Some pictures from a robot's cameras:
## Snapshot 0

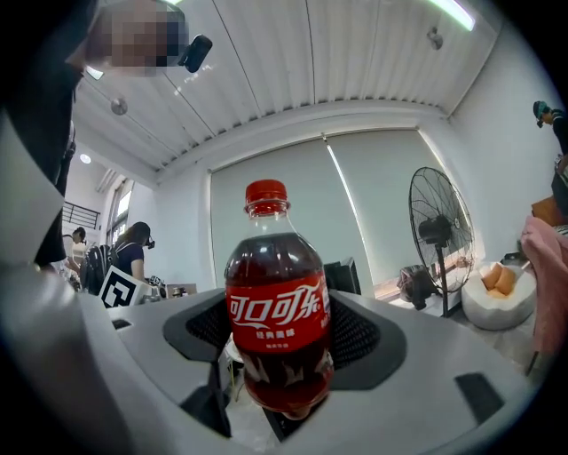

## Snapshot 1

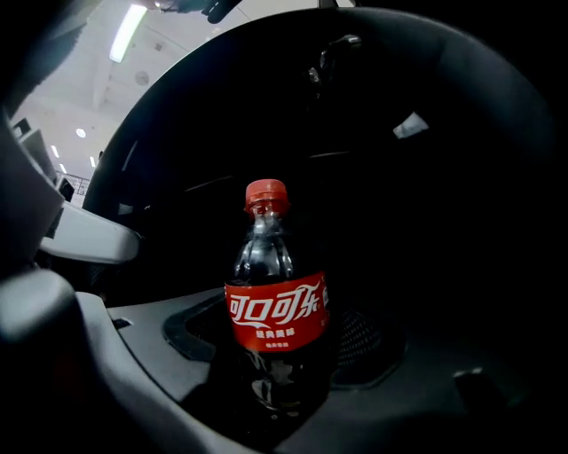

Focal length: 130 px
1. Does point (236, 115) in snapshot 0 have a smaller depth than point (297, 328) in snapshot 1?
No.
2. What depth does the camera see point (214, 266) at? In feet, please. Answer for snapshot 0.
5.0
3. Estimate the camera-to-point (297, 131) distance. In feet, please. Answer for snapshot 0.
5.1
